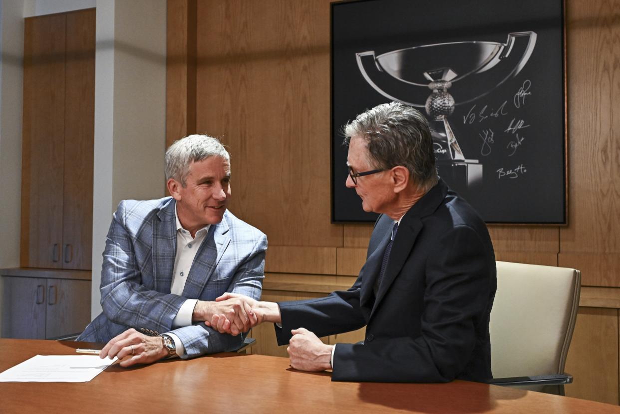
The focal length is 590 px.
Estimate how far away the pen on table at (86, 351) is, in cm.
196.7
